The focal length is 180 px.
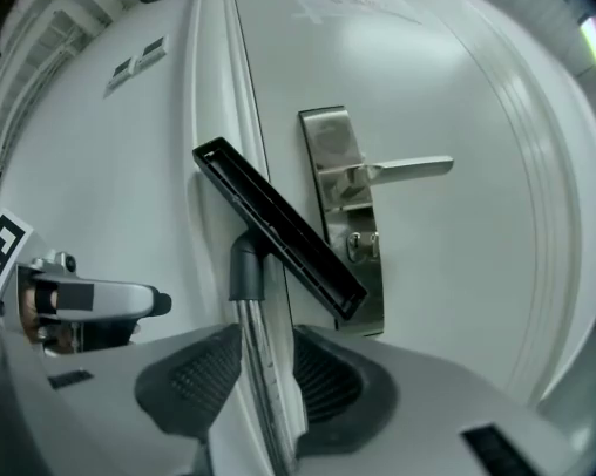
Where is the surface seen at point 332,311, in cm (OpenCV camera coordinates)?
(3.9, 8.0, 18.9)

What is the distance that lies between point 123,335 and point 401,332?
35.5 cm

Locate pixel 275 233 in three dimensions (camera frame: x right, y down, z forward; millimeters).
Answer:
(-25, -4, 190)

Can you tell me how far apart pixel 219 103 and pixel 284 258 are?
254 millimetres

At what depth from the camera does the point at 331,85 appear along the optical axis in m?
0.23

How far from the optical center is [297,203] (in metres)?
0.23

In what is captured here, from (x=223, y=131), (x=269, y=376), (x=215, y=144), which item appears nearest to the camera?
(x=269, y=376)

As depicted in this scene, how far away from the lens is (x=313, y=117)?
0.739ft

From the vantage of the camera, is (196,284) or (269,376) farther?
(196,284)

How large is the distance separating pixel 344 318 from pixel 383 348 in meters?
0.12

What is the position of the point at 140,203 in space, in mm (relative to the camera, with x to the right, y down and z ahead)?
(-273, -61, 233)

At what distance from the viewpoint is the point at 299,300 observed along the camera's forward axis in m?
0.24

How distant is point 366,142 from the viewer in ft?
0.76

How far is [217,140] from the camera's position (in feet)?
0.62

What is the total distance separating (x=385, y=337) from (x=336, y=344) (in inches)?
8.54

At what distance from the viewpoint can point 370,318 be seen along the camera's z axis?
0.754ft

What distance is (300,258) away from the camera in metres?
0.20

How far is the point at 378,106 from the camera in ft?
0.76

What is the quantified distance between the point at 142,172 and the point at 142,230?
0.347 feet

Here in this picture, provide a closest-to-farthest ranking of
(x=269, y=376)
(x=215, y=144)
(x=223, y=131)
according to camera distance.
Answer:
(x=269, y=376) < (x=215, y=144) < (x=223, y=131)

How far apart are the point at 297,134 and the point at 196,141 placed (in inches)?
5.67

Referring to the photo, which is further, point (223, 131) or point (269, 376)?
point (223, 131)
